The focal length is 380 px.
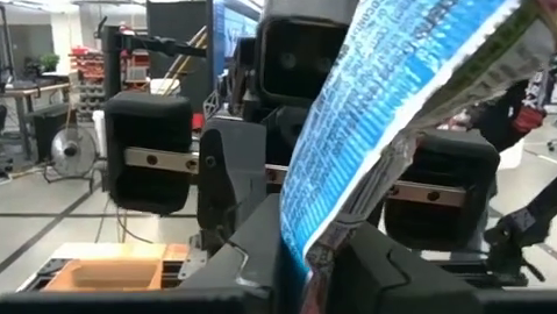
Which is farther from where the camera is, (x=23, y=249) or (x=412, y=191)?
(x=23, y=249)

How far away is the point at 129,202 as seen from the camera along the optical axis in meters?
0.196

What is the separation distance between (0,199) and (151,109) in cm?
376.5

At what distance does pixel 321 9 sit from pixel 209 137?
0.081 meters

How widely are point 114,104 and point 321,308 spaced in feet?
0.465

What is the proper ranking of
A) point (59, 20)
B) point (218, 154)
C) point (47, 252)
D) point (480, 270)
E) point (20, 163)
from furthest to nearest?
point (59, 20) > point (20, 163) > point (47, 252) > point (480, 270) > point (218, 154)

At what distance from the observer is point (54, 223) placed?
2783 millimetres

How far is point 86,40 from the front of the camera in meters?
4.557

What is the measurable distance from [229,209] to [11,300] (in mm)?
141

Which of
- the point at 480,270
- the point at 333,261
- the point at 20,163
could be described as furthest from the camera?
the point at 20,163

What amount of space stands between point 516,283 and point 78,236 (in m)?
2.664

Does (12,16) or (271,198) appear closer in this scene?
(271,198)

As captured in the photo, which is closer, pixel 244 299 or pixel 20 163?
pixel 244 299

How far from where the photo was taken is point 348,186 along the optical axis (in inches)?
2.72

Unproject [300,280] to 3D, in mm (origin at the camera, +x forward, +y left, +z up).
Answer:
(78, -4, -25)

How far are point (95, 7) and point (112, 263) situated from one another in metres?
4.687

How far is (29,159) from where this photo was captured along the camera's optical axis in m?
3.644

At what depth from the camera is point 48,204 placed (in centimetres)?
305.8

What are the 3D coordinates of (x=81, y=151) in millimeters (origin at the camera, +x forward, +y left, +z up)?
(3502, 1870, 50)

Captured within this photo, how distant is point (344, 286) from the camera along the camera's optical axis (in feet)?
0.263

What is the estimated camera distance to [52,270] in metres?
0.784

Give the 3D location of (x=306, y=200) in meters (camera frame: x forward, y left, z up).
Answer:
(0.078, -0.006, -0.009)

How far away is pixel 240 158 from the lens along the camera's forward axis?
0.166m
